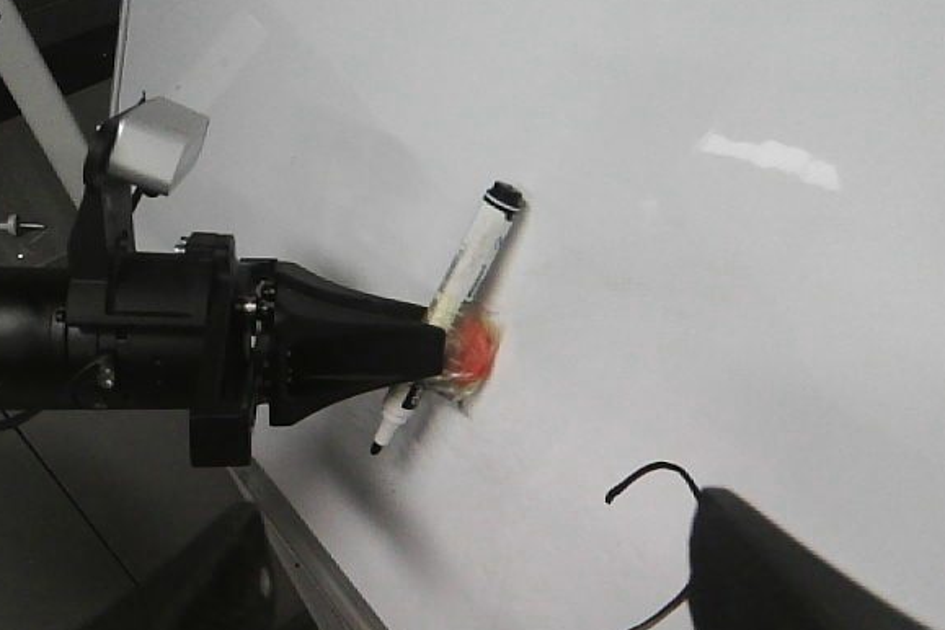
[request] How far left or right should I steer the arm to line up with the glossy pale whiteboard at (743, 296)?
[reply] Taken left-right from the claw, the glossy pale whiteboard at (743, 296) is located 8.6 cm right.
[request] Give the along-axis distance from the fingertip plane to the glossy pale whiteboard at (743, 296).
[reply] In the pointing direction, the distance still to close between the jaws and the glossy pale whiteboard at (743, 296) is 14.4 cm.
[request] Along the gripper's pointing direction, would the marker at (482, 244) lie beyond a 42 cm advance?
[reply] nope
